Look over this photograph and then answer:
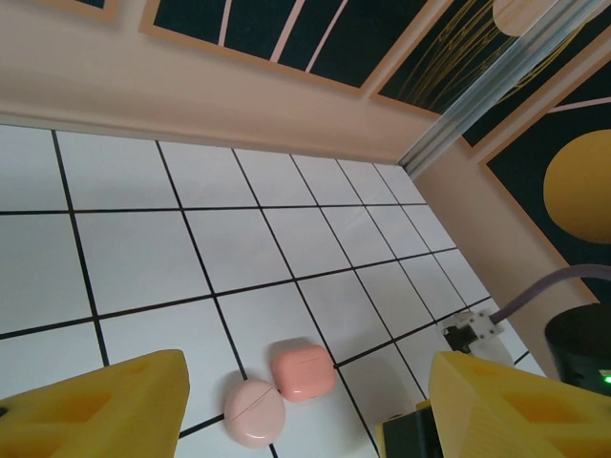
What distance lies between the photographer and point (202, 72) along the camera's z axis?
1.368 feet

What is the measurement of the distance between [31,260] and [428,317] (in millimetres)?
448

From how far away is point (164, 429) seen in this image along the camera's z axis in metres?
0.081

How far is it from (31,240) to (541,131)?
2.420 ft

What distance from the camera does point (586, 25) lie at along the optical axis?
0.592 m

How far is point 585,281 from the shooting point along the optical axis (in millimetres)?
608

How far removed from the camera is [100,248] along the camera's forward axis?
31.6 cm

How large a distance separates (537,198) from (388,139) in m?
0.281

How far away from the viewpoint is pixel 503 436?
0.060 m

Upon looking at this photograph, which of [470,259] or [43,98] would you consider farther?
[470,259]

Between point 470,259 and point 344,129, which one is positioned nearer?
point 344,129

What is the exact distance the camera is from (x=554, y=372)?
638mm

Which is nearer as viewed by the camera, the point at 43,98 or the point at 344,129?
the point at 43,98

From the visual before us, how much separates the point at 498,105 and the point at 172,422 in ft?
2.535

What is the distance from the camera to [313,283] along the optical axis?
429 mm

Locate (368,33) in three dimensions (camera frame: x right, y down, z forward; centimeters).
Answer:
(8.2, -25.2, 47.9)

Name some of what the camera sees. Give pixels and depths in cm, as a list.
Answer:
- pale pink case (255, 413): 28.4 cm

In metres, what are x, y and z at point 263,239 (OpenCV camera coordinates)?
(-0.045, 0.009, 0.428)
